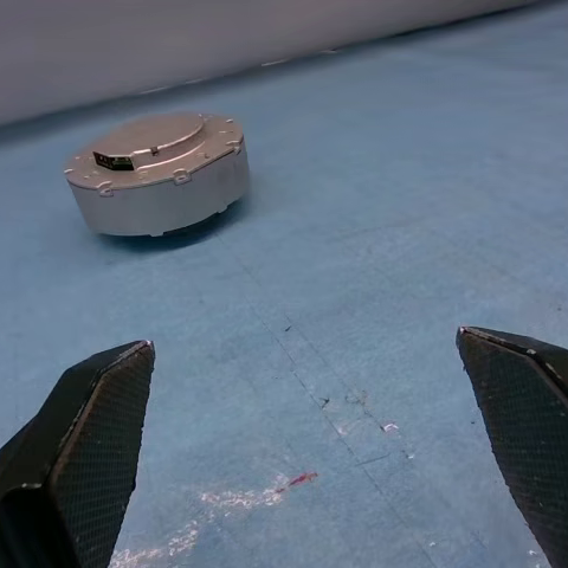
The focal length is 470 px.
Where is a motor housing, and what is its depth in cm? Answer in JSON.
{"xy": [157, 174], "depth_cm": 23.8}
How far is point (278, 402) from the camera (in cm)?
17.0
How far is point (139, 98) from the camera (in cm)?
51.0
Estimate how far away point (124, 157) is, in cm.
24.1
